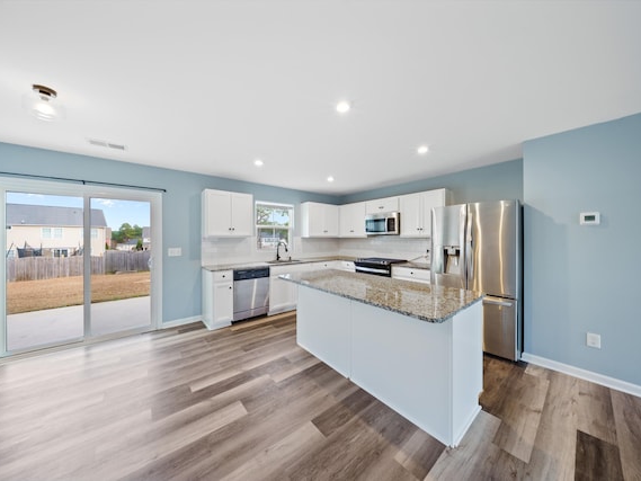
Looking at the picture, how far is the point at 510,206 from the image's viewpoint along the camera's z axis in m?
2.61

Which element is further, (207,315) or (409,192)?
(409,192)

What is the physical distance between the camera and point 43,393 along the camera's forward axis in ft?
6.86

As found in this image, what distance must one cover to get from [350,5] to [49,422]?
335cm

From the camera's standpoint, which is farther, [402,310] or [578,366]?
[578,366]

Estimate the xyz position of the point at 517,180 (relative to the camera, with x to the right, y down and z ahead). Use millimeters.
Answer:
(2717, -824, 3338)

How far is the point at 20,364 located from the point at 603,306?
5.93 metres

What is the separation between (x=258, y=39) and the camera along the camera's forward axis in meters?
1.32

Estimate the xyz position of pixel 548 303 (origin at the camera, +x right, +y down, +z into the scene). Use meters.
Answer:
(2.39, 0.66, 2.54)

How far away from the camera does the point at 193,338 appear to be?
3.26m

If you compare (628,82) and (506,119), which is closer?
(628,82)

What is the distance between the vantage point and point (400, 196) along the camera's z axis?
174 inches

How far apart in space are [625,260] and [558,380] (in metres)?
1.25

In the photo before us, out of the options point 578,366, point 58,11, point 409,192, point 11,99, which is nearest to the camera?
point 58,11

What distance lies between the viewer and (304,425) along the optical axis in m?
1.78

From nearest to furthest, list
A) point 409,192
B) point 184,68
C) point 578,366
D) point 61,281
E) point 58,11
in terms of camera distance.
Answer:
point 58,11 → point 184,68 → point 578,366 → point 61,281 → point 409,192

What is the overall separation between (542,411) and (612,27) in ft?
8.36

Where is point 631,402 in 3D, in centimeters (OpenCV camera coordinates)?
(258, 135, 201)

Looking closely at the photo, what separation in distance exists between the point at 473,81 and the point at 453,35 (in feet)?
1.69

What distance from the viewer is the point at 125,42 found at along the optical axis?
132 centimetres

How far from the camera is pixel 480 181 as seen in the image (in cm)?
370

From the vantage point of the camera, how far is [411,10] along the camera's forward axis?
115 cm

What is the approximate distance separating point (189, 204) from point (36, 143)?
1680 millimetres
